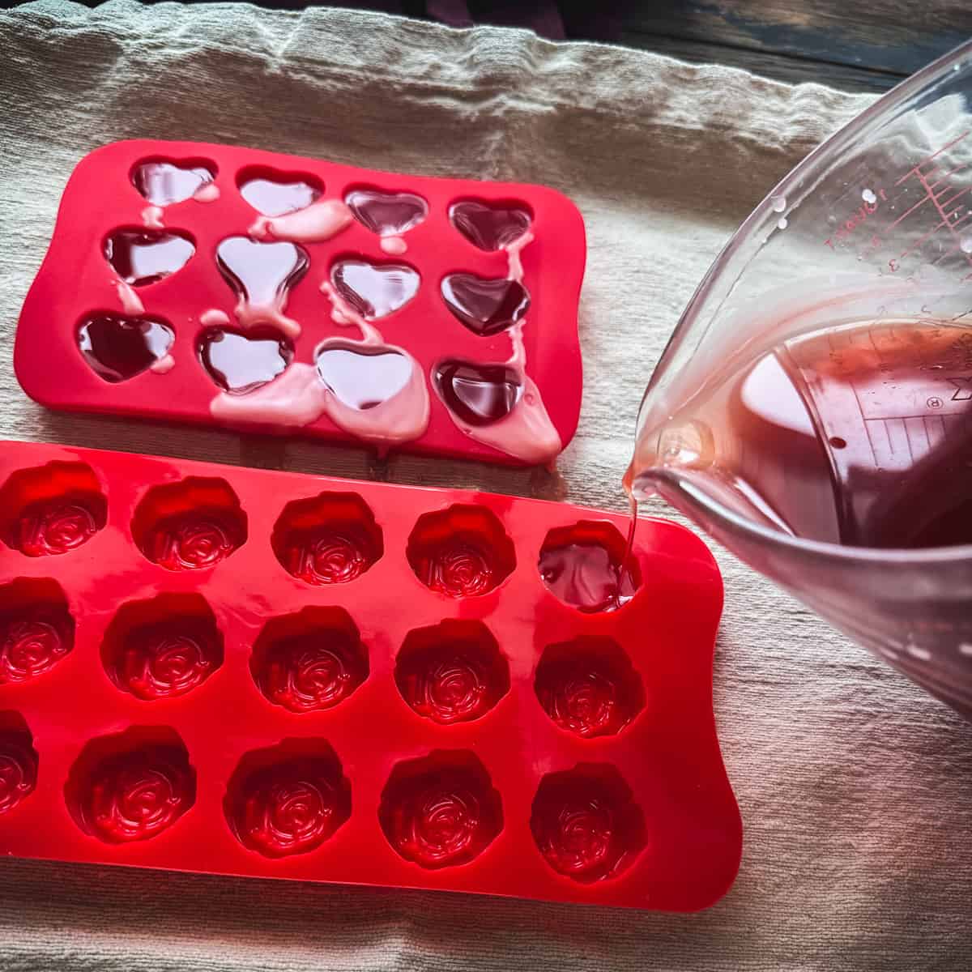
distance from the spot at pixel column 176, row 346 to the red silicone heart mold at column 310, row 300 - 39 mm.
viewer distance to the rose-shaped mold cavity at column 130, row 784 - 322 mm.
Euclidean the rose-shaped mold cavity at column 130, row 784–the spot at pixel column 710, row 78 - 268 mm.
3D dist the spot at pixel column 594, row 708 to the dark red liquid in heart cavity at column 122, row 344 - 160 mm.
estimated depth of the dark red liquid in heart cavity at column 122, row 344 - 354 mm.
